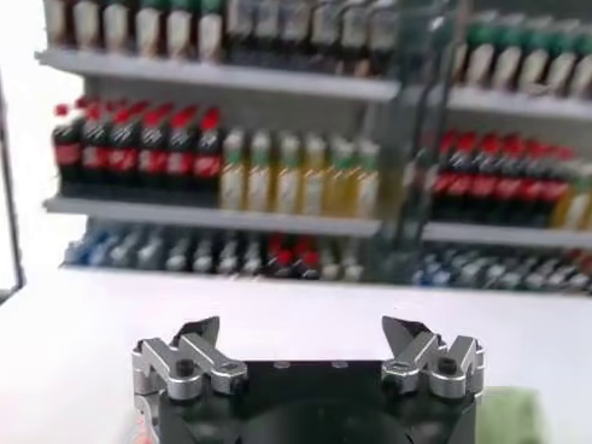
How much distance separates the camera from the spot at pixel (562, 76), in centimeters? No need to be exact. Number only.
109
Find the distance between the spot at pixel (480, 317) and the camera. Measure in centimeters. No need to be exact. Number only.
52
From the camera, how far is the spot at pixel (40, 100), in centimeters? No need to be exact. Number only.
151
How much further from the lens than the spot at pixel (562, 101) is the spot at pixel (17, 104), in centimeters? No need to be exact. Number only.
43
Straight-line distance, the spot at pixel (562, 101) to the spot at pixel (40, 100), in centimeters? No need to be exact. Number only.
176
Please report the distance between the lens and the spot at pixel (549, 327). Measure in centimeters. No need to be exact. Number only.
52
